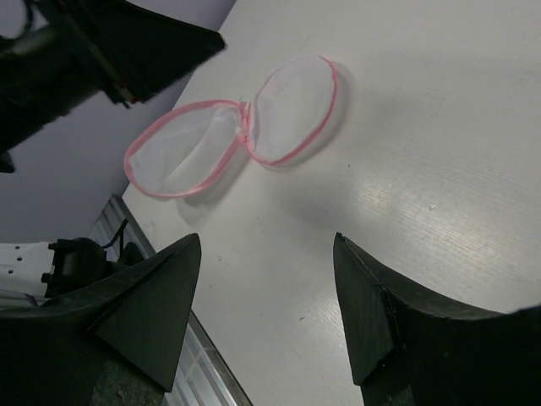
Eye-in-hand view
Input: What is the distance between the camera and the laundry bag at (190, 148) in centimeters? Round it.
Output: 52
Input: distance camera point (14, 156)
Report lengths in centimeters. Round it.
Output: 64
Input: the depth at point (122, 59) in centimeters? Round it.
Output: 23
